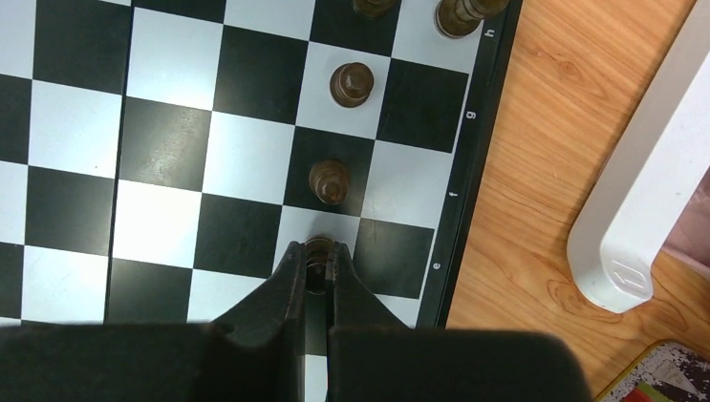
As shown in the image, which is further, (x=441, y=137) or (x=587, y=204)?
(x=587, y=204)

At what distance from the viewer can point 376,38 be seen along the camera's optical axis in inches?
6.06

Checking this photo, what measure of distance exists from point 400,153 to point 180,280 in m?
0.10

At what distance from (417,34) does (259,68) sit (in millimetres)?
61

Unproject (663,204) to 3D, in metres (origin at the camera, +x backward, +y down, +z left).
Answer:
(-0.177, 0.002, -0.130)

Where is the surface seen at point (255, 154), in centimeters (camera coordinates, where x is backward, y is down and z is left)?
(-15.7, -1.8, 3.8)

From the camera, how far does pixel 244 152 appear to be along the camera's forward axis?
156mm

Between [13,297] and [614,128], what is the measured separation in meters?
0.27

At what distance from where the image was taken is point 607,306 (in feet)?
0.58

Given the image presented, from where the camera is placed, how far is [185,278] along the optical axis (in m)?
0.16

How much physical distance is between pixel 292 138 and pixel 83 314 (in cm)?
11.1

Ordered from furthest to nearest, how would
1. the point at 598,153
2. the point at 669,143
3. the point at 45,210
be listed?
the point at 598,153, the point at 669,143, the point at 45,210

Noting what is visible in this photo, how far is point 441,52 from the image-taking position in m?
0.16

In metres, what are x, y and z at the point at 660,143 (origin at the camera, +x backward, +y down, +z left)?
(-0.171, -0.023, -0.124)

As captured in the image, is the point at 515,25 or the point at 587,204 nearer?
the point at 515,25

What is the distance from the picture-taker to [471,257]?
0.19 meters

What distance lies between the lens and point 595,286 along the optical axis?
6.83 inches

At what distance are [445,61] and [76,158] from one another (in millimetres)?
144

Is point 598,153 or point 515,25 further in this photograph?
point 598,153

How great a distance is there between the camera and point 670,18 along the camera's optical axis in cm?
18.3

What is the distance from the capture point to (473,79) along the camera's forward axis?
0.16 metres

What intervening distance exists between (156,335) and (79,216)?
151mm

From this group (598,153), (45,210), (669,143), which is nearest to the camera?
(45,210)
